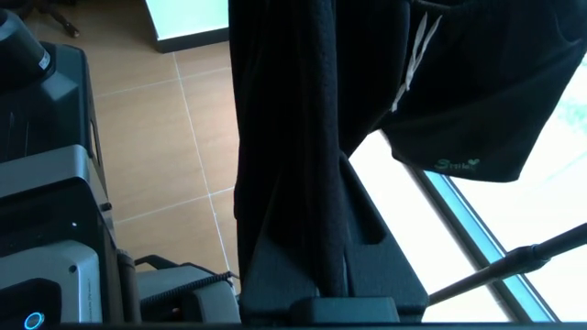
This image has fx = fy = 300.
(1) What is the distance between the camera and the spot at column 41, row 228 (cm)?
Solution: Around 32.2 centimetres
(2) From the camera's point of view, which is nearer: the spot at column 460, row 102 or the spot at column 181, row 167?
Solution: The spot at column 460, row 102
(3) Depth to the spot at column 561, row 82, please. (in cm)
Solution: Around 42.2 centimetres
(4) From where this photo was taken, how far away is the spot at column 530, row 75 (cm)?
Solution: Around 42.3 centimetres
